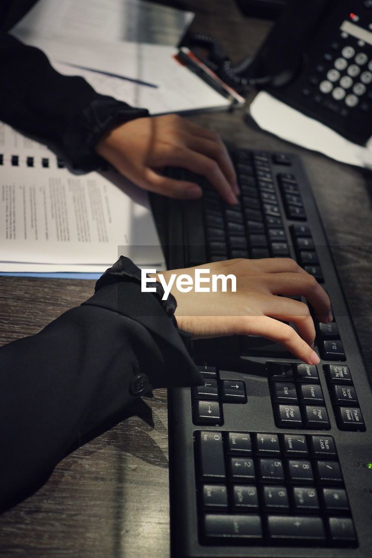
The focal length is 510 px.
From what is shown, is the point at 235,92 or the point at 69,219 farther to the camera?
the point at 235,92

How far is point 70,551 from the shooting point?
14.6 inches

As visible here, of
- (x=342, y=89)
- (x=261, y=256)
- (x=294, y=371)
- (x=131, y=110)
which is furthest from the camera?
(x=342, y=89)

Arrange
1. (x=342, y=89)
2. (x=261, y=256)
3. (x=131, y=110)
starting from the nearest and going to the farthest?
(x=261, y=256) → (x=131, y=110) → (x=342, y=89)

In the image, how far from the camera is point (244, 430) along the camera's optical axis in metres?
0.44

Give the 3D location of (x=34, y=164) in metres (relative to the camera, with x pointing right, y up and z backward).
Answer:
(-0.20, 0.15, -0.67)

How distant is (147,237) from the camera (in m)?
0.62

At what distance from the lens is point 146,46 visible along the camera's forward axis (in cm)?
93

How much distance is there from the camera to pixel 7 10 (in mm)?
915

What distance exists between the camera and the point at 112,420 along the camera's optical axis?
46 centimetres

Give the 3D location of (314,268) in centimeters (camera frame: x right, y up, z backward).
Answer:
(15, 1, -60)

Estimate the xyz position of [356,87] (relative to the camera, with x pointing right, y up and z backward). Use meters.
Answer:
(0.28, 0.31, -0.84)

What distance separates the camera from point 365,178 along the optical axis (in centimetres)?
81

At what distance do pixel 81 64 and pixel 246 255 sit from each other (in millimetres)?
477

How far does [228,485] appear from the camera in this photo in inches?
15.9

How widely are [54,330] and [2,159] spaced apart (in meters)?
0.30

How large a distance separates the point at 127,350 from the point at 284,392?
15cm

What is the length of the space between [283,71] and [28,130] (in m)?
0.45

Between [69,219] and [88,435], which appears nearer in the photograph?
[88,435]

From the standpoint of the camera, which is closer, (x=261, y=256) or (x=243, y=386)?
(x=243, y=386)

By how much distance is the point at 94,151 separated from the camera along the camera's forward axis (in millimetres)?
693

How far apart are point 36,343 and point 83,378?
2.1 inches

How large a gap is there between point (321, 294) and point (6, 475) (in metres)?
0.34
